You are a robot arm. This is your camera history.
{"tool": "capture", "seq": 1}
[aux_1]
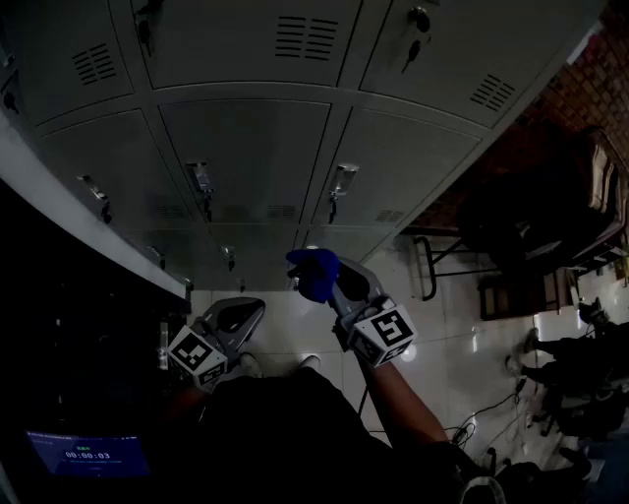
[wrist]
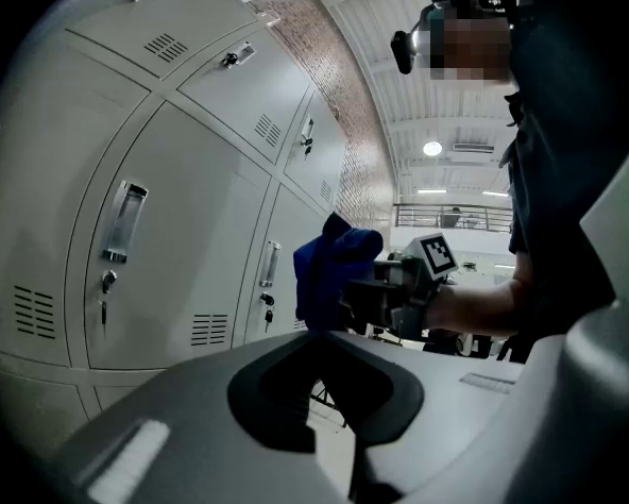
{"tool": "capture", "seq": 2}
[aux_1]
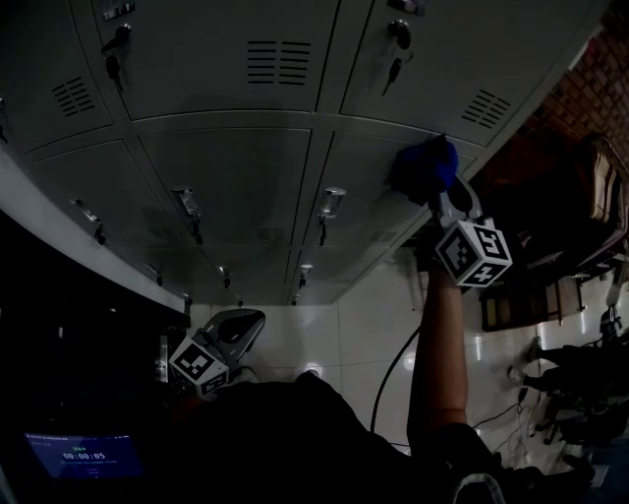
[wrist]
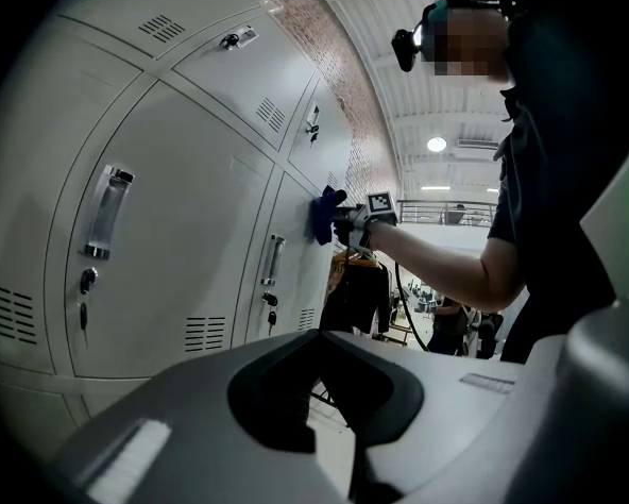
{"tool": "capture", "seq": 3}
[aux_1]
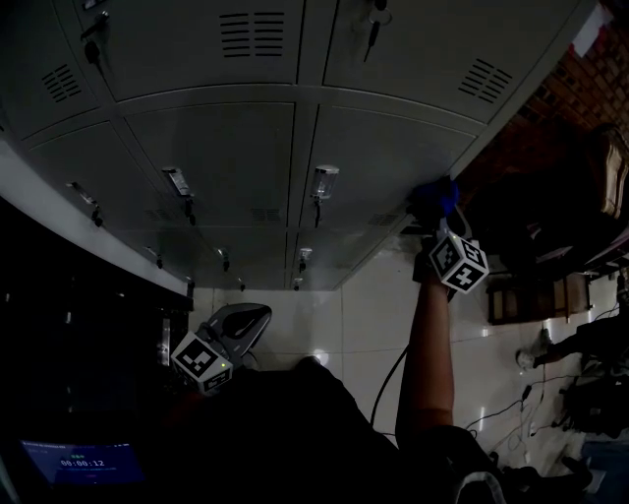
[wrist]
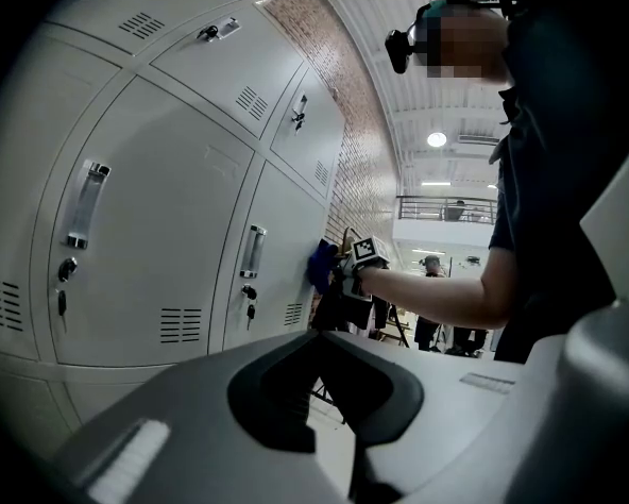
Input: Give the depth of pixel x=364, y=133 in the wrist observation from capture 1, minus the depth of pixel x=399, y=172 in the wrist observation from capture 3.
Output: -7.0 feet
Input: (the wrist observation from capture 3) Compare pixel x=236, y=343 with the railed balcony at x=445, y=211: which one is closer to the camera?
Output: Pixel x=236, y=343
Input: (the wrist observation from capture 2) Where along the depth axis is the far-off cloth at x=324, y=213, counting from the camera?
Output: 1.4 feet
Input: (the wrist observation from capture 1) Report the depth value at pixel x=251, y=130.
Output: 1.0 feet
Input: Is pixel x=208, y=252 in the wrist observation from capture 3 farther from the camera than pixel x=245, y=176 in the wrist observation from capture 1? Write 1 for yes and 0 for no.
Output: 0
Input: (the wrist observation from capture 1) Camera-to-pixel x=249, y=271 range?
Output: 1.1 feet
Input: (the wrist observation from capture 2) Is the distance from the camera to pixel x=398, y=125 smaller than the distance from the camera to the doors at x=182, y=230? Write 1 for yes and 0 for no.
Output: 0
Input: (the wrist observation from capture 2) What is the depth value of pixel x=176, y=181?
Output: 0.6 feet
